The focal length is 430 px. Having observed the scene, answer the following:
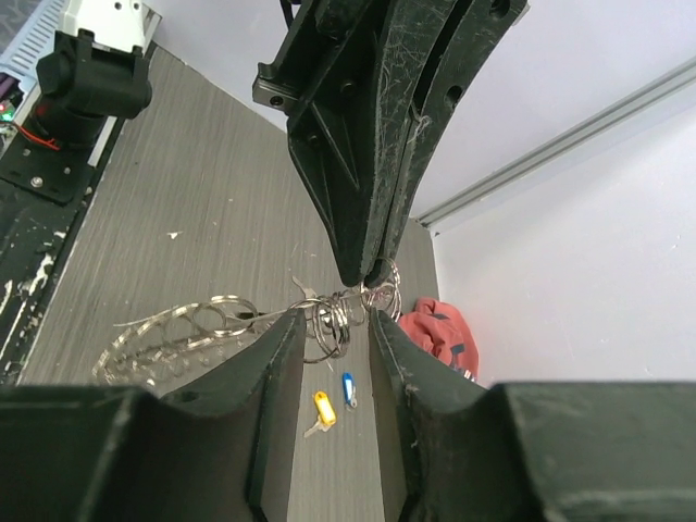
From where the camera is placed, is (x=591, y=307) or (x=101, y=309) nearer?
(x=101, y=309)

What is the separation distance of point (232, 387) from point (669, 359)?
0.762m

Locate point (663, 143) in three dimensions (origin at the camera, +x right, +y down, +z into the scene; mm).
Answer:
(575, -220, 755)

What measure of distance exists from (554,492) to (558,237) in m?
0.908

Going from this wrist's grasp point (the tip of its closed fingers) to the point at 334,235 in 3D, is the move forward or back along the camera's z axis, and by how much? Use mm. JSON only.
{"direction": "forward", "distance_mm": 34}

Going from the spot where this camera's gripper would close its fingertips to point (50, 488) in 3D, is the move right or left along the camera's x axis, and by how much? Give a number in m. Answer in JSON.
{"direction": "left", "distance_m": 0.019}

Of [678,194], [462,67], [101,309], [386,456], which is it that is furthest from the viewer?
[678,194]

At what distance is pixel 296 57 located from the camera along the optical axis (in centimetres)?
18.1

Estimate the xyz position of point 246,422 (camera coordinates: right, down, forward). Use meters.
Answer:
(-0.013, 0.022, 0.060)

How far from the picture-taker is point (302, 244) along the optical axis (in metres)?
0.720

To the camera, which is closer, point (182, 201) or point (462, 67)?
point (462, 67)

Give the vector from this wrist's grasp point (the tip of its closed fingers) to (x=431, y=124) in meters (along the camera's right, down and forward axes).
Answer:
(0.036, -0.072, 0.015)

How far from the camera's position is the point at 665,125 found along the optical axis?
76.4cm

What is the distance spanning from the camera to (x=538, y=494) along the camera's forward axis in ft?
0.099

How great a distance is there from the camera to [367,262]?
16.7cm

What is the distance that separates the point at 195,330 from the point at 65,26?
13.10 inches

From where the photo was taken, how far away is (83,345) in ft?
1.397

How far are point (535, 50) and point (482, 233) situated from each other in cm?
38.7

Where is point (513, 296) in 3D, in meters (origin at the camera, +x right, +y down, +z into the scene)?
(0.347, 0.062, 0.862)

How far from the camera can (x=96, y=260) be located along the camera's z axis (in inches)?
18.42

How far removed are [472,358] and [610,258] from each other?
1.016 feet

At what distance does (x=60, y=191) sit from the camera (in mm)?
462

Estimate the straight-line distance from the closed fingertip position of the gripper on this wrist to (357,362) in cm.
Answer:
56.4

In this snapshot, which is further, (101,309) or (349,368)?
(349,368)

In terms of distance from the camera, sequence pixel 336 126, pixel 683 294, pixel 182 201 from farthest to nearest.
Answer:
pixel 683 294 → pixel 182 201 → pixel 336 126

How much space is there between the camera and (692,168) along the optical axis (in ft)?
2.316
